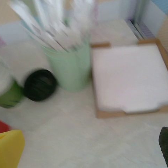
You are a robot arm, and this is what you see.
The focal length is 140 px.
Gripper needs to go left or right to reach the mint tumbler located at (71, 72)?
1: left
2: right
1
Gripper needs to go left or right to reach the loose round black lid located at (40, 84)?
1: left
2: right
1
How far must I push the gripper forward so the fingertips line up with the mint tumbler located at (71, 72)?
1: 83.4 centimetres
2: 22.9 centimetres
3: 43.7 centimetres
2
